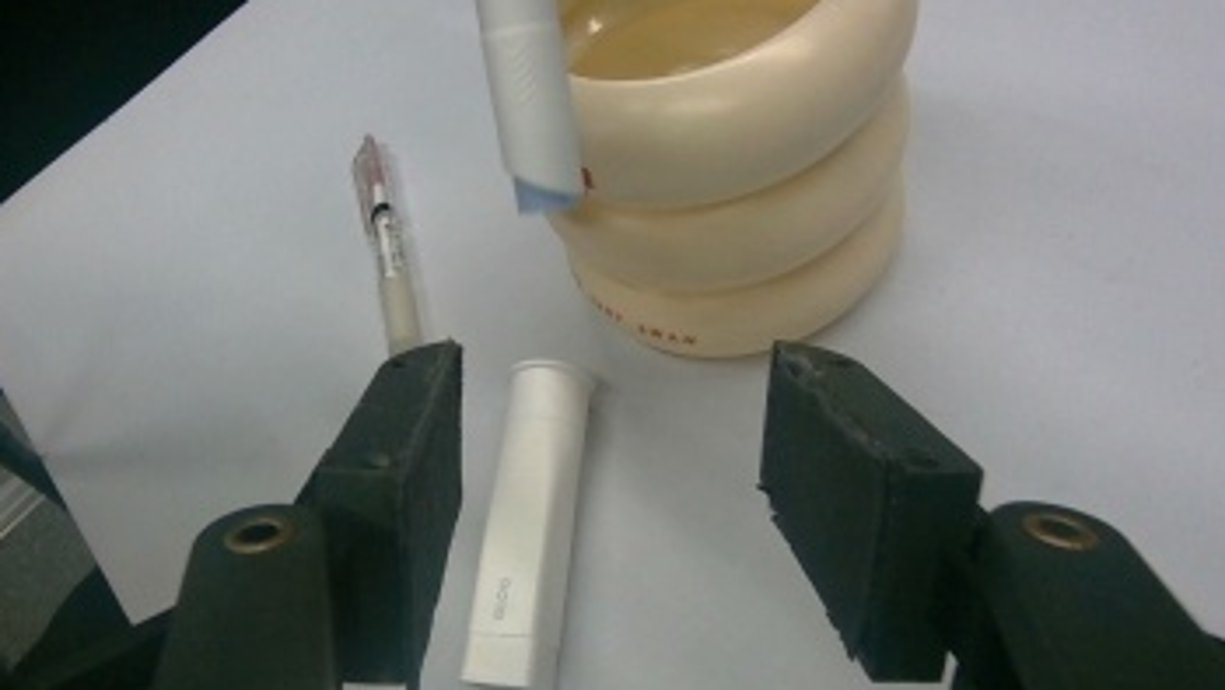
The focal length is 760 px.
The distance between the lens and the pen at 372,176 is 32.6 cm.
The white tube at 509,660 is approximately 2.2 cm in width.
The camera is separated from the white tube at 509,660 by 18.3 cm.
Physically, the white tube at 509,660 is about 8.7 cm in length.
